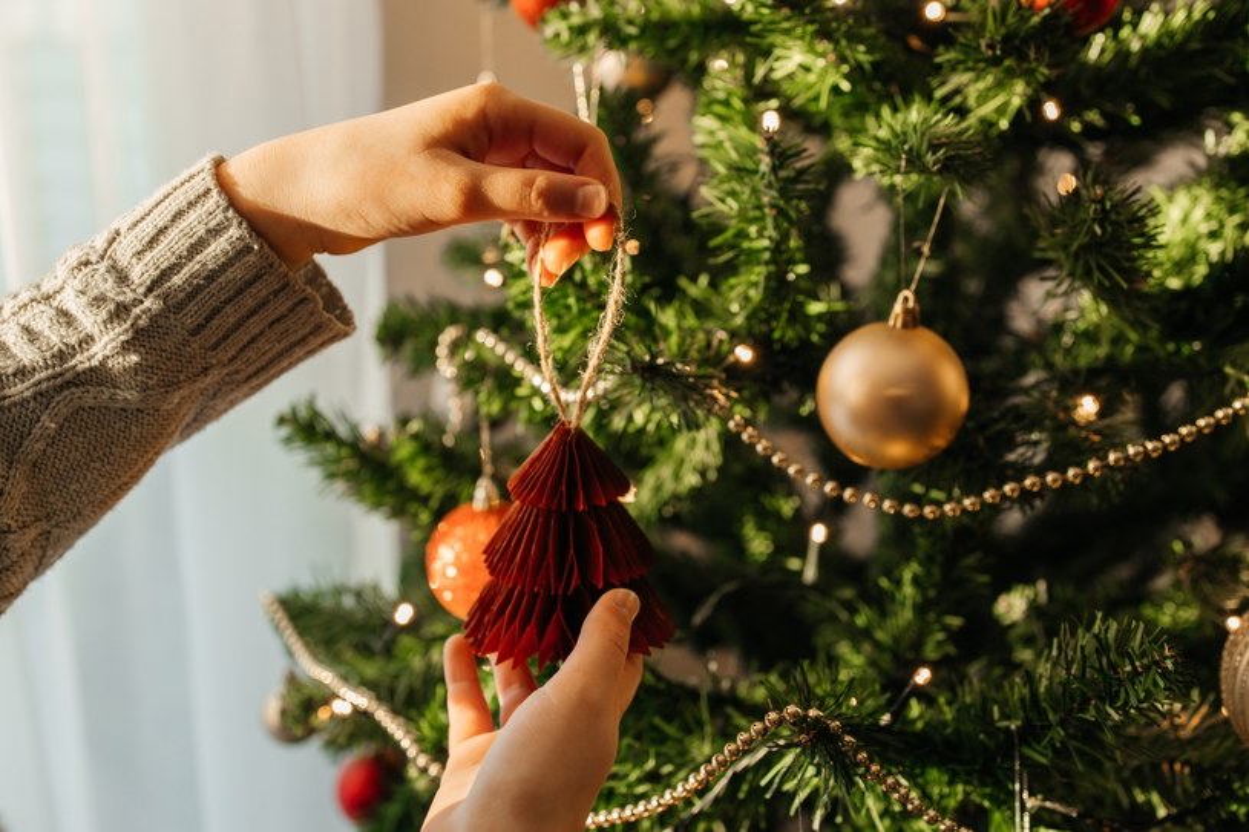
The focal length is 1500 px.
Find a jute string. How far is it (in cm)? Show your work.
Pixel: (596, 337)
Edge pixels: (563, 420), (618, 224)
Apparent span = √((618 − 563)² + (420 − 224)²) = 204 px
Real span ≈ 7.5 cm
Distance from the camera = focal length × real span ÷ apparent span = 1500 × 7.5 ÷ 204 = 55.1 cm
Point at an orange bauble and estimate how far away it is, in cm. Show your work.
Pixel: (462, 555)
Edge pixels: (446, 610), (475, 507)
Apparent span = √((475 − 446)² + (610 − 507)²) = 107 px
Real span ≈ 4.7 cm
Distance from the camera = focal length × real span ÷ apparent span = 1500 × 4.7 ÷ 107 = 65.9 cm
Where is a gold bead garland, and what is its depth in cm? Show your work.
Pixel: (351, 693)
Edge pixels: (261, 604), (440, 776)
Apparent span = √((440 − 261)² + (776 − 604)²) = 248 px
Real span ≈ 12.2 cm
Distance from the camera = focal length × real span ÷ apparent span = 1500 × 12.2 ÷ 248 = 73.8 cm
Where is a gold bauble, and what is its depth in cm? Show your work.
Pixel: (892, 391)
Edge pixels: (868, 466), (914, 296)
Apparent span = √((914 − 868)² + (466 − 296)²) = 176 px
Real span ≈ 7.2 cm
Distance from the camera = focal length × real span ÷ apparent span = 1500 × 7.2 ÷ 176 = 61.4 cm
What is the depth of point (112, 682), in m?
0.97
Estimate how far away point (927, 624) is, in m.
0.69
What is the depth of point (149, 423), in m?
0.62
